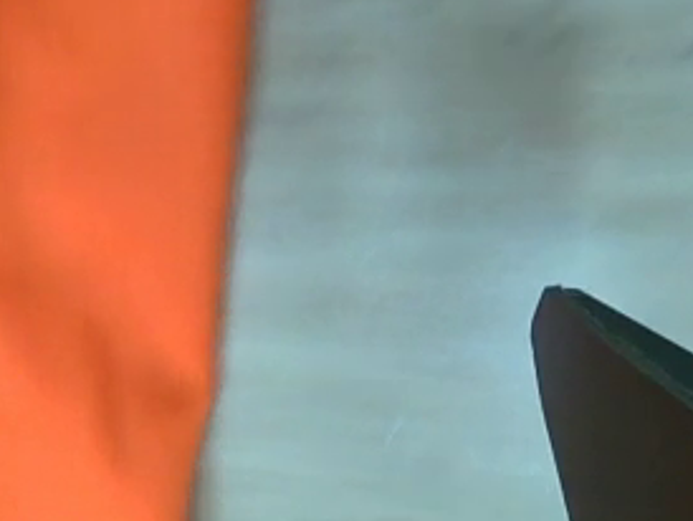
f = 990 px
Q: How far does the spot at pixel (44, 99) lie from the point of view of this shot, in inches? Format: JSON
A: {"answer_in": 11}
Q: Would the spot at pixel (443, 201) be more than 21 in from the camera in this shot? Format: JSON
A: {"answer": false}
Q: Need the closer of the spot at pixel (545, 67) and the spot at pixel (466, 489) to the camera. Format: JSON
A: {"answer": "spot at pixel (545, 67)"}
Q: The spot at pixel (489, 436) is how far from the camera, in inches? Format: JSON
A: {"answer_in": 10}
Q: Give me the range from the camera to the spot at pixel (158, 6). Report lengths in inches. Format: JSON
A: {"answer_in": 10}
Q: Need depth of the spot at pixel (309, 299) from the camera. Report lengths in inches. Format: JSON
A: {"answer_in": 10}
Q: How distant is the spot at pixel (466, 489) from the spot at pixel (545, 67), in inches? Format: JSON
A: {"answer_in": 4}
